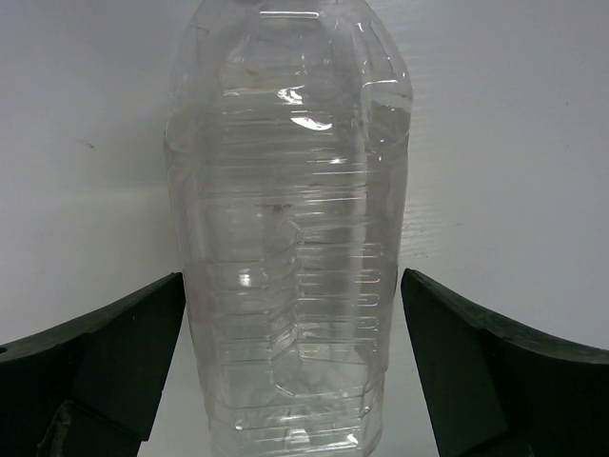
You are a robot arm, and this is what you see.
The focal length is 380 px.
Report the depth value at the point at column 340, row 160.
Depth: 177 mm.
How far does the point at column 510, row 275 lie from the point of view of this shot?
Roughly 236 mm from the viewpoint.
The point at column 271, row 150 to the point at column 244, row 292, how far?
Just about 67 mm.
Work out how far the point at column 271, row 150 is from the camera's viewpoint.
Around 171 mm.
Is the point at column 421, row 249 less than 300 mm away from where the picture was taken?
Yes
